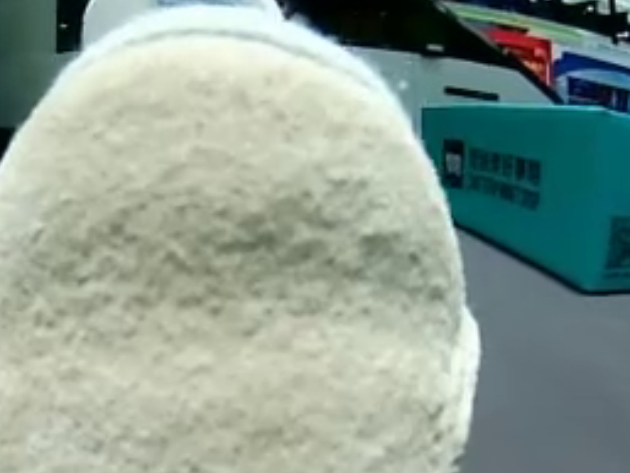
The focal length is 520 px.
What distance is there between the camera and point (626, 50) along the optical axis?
6059mm

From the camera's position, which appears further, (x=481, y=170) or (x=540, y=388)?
(x=481, y=170)

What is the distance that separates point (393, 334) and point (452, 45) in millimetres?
2919

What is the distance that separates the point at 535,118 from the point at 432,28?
2.47m

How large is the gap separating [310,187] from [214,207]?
1.0 centimetres

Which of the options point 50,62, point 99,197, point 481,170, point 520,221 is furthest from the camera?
point 50,62

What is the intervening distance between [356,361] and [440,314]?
13 mm

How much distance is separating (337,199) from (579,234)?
15.15 inches

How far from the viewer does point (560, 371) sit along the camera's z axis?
241 mm

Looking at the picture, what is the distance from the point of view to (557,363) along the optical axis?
0.819 ft

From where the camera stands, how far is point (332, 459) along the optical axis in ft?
0.17

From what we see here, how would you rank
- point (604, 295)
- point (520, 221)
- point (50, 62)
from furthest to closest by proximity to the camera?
1. point (50, 62)
2. point (520, 221)
3. point (604, 295)

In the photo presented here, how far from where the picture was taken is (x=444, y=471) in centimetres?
5.5

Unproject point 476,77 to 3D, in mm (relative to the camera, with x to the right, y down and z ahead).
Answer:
(898, -880, 2671)

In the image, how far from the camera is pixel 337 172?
0.181ft

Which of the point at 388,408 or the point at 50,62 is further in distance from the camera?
the point at 50,62

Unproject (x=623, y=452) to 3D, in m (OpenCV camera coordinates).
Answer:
(0.129, 0.079, 0.171)

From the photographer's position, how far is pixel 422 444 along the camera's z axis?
0.178 feet

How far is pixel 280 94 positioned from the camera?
0.180 ft

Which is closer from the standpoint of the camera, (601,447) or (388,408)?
(388,408)

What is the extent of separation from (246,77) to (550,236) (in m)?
0.42

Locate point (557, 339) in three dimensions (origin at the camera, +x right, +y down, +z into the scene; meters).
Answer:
(0.147, 0.056, 0.283)

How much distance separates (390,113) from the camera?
0.06m
